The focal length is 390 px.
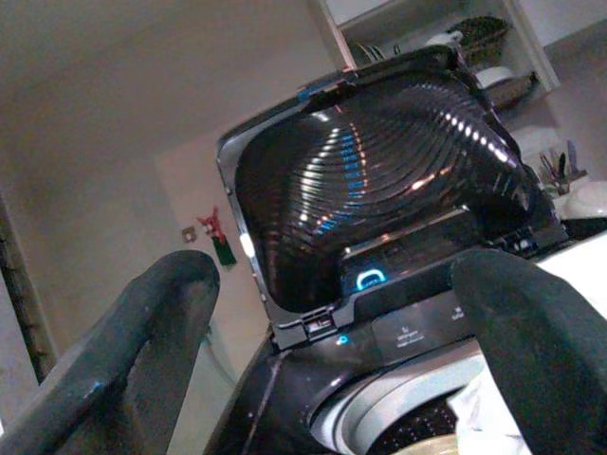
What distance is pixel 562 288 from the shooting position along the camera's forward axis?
7.2cm

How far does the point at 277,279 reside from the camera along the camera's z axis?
61.9 centimetres

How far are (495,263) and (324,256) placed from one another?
1.718 ft

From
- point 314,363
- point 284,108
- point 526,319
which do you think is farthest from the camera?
point 284,108

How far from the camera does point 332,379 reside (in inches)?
22.95

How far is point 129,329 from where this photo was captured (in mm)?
64

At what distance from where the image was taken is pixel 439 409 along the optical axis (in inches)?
26.10

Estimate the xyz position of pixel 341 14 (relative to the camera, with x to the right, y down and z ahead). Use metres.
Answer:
(0.124, -0.761, 1.358)

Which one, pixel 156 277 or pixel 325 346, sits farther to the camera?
pixel 325 346

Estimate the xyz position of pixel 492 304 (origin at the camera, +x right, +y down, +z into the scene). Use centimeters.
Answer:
(4.1, 1.7, 8.5)

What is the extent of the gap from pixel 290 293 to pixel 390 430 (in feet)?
0.922

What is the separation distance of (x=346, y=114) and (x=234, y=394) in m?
0.476

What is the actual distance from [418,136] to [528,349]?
59.5 centimetres

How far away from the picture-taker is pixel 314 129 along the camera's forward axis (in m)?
0.670

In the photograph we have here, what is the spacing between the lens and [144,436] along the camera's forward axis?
67 millimetres

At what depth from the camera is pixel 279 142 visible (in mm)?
677

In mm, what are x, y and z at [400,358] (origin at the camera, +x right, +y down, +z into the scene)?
(148, 207, 606)

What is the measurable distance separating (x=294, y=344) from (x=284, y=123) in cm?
38.2

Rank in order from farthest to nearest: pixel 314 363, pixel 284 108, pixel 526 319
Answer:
pixel 284 108 → pixel 314 363 → pixel 526 319

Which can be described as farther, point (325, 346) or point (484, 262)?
point (325, 346)

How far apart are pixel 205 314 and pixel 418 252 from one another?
56.0cm

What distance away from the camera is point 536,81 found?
130.2 centimetres

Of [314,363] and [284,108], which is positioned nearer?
[314,363]
